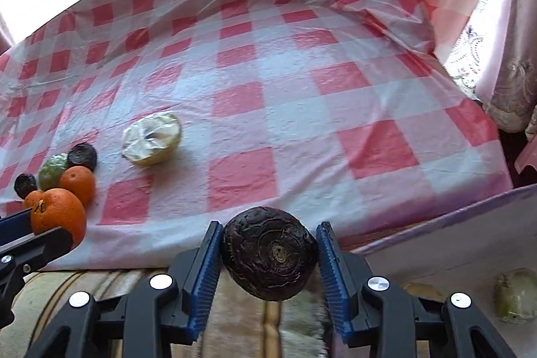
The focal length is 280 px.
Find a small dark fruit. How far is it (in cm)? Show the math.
Location: (269, 254)
Edge pixels: (234, 216), (302, 288)
Apparent size = √((302 − 234)² + (288 − 216)²) = 99 px
Real size ≈ 4.1 cm
Distance = focal length × real size / apparent size = 280 × 4.1 / 99 = 11.6 cm
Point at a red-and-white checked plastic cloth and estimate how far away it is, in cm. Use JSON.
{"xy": [292, 49], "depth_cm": 35.8}
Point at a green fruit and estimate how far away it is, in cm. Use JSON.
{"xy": [50, 174], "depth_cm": 25.0}
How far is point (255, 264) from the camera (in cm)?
10.4
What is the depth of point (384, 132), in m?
0.227
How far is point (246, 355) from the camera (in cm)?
13.2
